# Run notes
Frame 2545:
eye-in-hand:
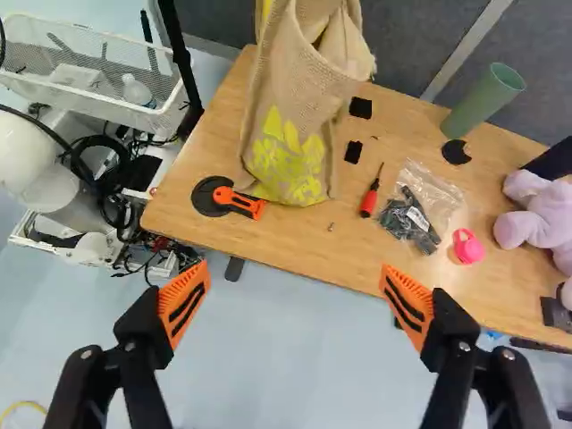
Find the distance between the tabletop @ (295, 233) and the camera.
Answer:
Roughly 42.6 cm.
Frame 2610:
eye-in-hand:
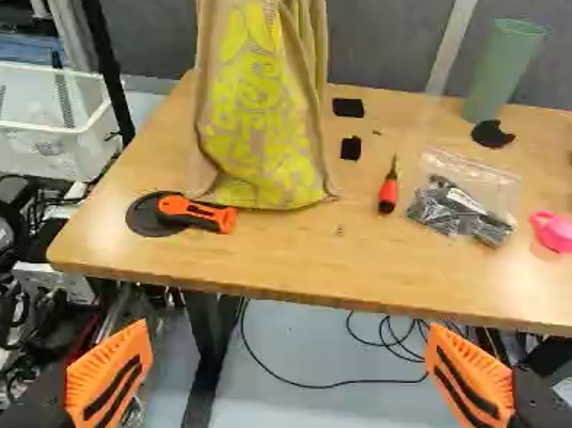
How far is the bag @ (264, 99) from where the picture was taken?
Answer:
Roughly 36.2 cm.
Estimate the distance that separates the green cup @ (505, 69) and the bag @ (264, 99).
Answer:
Roughly 53.8 cm.
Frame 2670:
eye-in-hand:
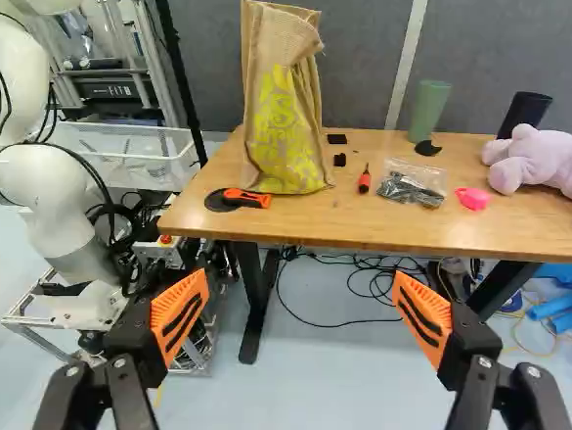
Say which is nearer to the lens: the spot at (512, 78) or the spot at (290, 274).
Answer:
The spot at (512, 78).
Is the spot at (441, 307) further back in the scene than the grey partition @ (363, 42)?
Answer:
No.
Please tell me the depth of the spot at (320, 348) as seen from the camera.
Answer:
Roughly 86.9 cm.
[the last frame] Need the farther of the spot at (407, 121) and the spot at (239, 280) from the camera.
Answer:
The spot at (239, 280).
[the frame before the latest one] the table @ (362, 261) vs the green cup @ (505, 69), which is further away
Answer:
The green cup.
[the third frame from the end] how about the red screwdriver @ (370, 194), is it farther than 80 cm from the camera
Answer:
No.
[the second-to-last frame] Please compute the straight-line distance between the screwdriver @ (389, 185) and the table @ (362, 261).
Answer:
Roughly 14.0 cm.
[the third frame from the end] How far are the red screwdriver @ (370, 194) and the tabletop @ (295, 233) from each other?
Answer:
Roughly 18.5 cm.
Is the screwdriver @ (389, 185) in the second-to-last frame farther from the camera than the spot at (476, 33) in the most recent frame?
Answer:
No.
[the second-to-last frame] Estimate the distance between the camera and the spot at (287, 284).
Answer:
Roughly 39.1 cm.
